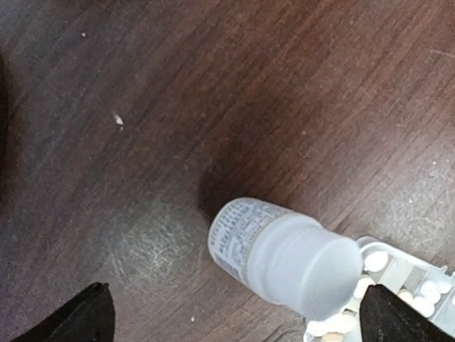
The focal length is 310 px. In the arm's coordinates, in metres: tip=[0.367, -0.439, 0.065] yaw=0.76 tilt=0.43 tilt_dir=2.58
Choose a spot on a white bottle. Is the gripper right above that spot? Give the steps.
White bottle: at (303, 267)
Going straight down, the gripper lands at: (240, 295)
Error right in the image: about 0.019 m
Error up in the image: about 0.019 m
Image right, in the arm's axes = (cos(yaw), sin(yaw)) = (cos(0.76), sin(0.76)) = (0.725, 0.689)
Image up, in the arm's axes = (-sin(yaw), cos(yaw)) = (-0.689, 0.725)
Move = error right * image right + error up * image up = 0.019 * (0.725, 0.689) + 0.019 * (-0.689, 0.725) = (0.001, 0.027) m
Target = tip + move = (0.367, -0.439) + (0.001, 0.027) = (0.368, -0.412) m
Distance to move = sqrt(0.001^2 + 0.027^2) = 0.027 m
Lined up (within 0.02 m)? 0.027 >= 0.02, so no
